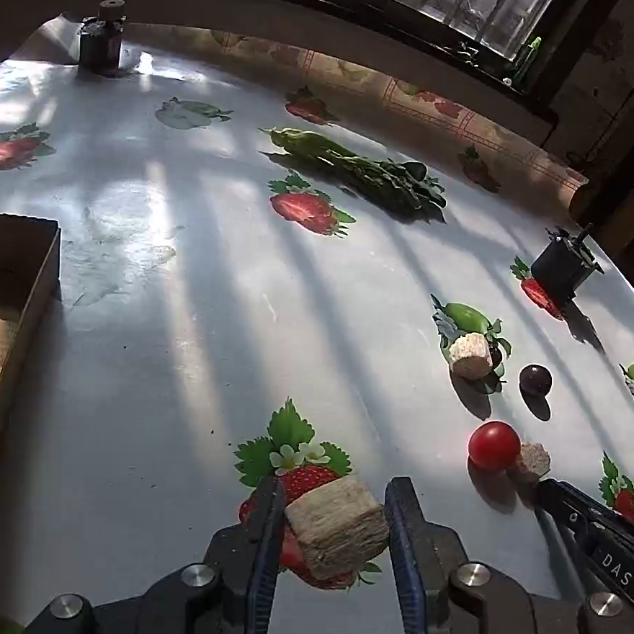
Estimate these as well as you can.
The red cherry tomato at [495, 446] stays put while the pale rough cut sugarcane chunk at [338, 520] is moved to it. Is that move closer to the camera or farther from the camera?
farther
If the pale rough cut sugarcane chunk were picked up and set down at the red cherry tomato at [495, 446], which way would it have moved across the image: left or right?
right
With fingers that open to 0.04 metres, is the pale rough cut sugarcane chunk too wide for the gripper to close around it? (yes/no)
No
